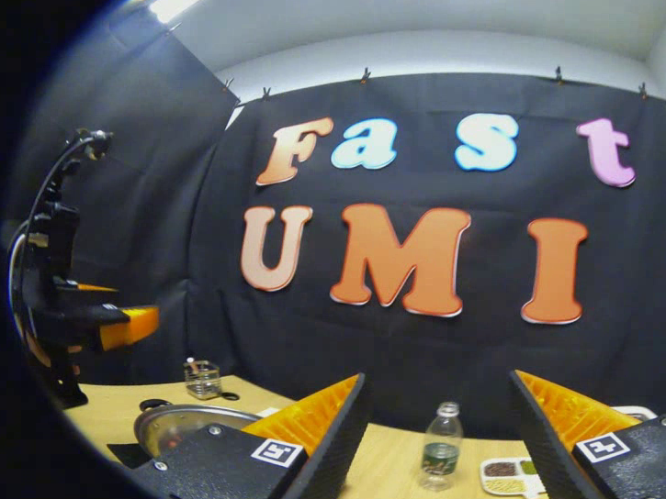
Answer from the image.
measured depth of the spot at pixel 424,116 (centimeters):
79.7
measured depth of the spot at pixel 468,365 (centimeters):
59.2
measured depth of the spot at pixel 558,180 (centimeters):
55.1
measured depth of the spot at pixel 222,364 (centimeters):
90.1
